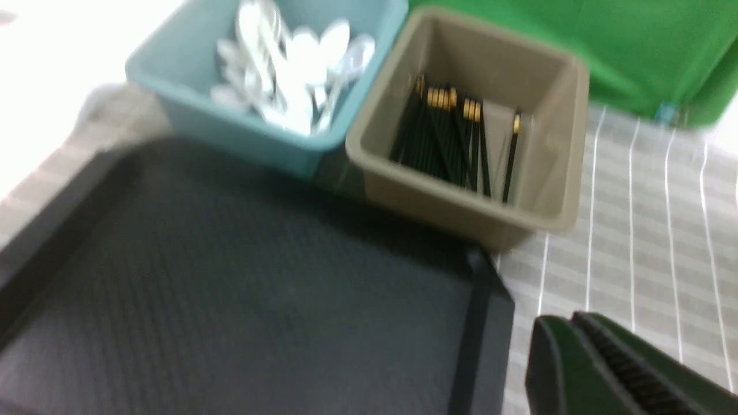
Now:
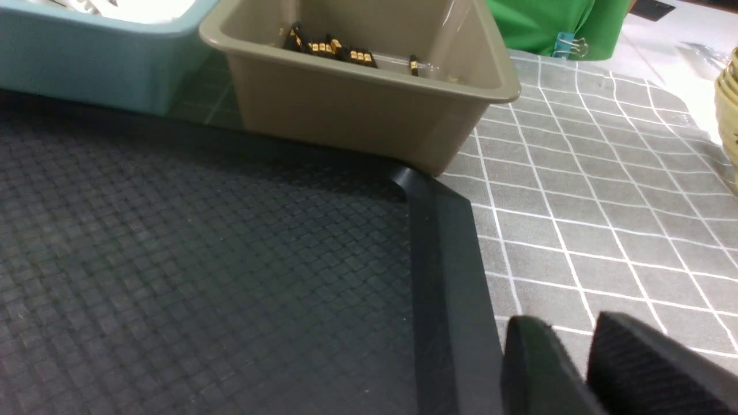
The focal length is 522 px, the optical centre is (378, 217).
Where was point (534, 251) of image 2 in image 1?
hidden
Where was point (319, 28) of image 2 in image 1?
[441, 75]
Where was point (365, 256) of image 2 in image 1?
[432, 327]
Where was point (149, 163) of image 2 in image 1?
[298, 222]
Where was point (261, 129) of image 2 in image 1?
[377, 202]
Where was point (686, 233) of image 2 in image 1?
[697, 343]
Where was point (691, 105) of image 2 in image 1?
out of view
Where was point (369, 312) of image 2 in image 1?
[425, 375]
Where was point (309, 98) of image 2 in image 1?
[414, 197]
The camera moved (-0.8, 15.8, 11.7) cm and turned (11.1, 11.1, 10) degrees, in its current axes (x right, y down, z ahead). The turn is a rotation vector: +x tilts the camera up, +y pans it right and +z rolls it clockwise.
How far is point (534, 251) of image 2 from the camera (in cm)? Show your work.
In image 1: hidden, so can't triangulate
Estimated depth ≈ 36.0 cm
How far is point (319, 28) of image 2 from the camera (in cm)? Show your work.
In image 1: (441, 75)
Lens distortion: small
Without the rotation = (441, 75) rotated by (-11.1, -11.1, -10) degrees = (323, 180)
Parallax in y = 180 - 28 = 152 px
Pixels from centre = 180 - 217 = -37 px
Depth = (focal length * move down - pixels from centre * move ahead) / parallax = (522 * 15.8 - (-37) * 11.7) / 152 = (8247.6 - (-432.9)) / 152 = 8680.5 / 152 = 57.1 cm
